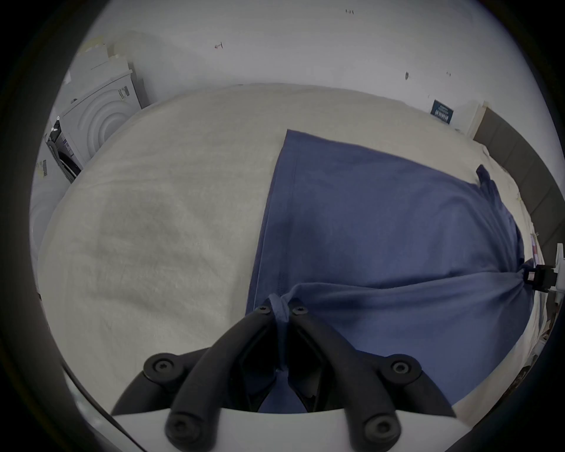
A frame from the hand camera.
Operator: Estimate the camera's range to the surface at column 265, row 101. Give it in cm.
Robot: 35.2cm
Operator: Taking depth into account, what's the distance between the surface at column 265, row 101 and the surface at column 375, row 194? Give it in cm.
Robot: 37.4cm
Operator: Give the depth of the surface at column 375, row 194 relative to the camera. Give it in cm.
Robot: 16.3cm
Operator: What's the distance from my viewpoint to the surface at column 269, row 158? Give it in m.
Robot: 0.198m
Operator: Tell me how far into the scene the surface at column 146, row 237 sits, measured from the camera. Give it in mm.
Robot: 142mm
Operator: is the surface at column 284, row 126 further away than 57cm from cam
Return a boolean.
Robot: False
